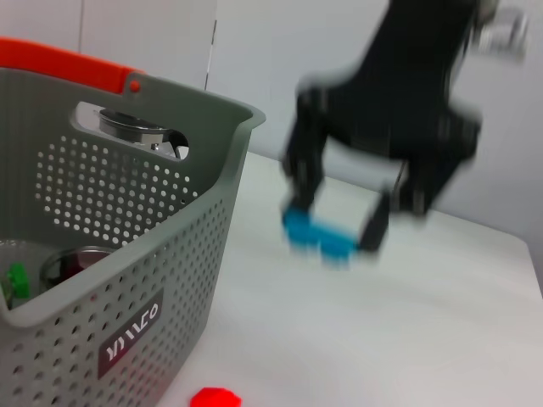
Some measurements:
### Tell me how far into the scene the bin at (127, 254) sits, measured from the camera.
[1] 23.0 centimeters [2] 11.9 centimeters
1

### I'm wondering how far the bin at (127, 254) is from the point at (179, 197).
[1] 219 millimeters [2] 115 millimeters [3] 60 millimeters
1

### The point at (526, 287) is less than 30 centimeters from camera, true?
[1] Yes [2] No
2

